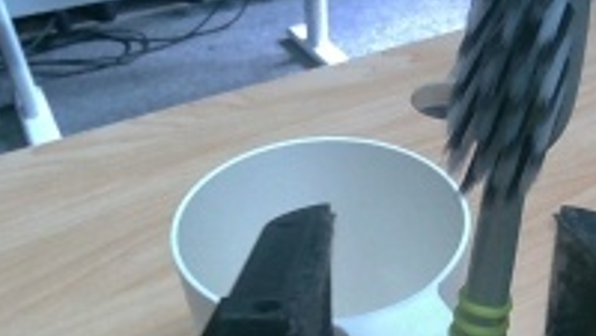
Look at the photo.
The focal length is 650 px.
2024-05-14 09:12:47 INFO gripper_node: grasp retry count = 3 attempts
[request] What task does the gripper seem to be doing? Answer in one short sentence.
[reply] It seems to be moving a brush to or from a round container.
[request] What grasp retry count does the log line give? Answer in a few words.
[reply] 3 attempts
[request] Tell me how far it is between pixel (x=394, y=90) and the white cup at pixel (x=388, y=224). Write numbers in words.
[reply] Twenty-four centimetres
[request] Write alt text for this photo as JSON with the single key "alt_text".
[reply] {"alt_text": "Close view from a gripper with dark fingers, showing a black and white bristled brush beside a pale round container on a wooden table."}
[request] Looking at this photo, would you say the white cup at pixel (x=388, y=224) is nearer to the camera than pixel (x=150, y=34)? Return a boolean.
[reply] True
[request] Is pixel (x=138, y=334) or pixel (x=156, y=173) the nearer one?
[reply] Pixel (x=138, y=334)
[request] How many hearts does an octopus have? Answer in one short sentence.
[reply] An octopus has three hearts.
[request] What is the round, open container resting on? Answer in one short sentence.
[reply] The container is on a light wooden tabletop.
